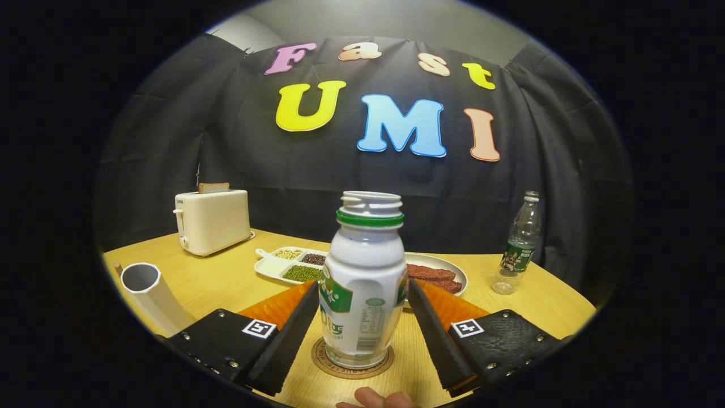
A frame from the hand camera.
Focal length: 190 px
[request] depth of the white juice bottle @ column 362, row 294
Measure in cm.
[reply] Approx. 9.7 cm.
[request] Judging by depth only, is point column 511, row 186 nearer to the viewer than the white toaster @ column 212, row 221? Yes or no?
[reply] No.
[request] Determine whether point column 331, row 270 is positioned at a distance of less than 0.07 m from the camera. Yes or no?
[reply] No.
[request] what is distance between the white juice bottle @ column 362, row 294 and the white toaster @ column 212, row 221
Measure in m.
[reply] Approx. 0.420 m.
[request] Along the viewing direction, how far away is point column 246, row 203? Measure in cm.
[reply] Approx. 44.3 cm.
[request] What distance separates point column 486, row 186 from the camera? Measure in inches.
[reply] Approx. 24.2 in.
